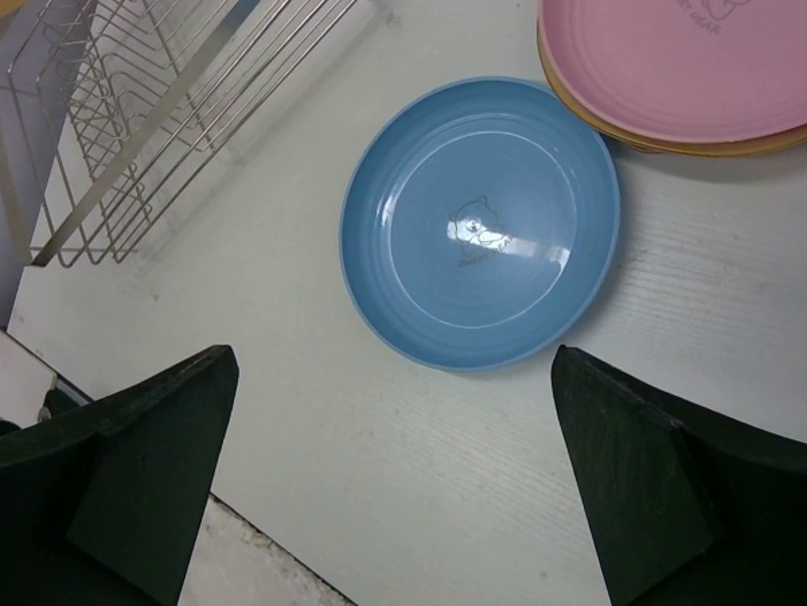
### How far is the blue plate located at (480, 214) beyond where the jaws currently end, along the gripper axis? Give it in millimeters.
It's 193 millimeters.

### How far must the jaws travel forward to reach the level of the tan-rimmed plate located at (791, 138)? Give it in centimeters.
13.8 centimeters.

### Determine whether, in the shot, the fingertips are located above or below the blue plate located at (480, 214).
In the shot, the fingertips are below the blue plate located at (480, 214).

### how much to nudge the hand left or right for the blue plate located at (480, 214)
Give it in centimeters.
Just about 6.1 centimeters to the right.

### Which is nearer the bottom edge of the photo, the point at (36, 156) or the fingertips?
The fingertips are nearer the bottom of the photo than the point at (36, 156).

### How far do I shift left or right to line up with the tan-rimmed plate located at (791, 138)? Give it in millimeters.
193 millimeters to the right.

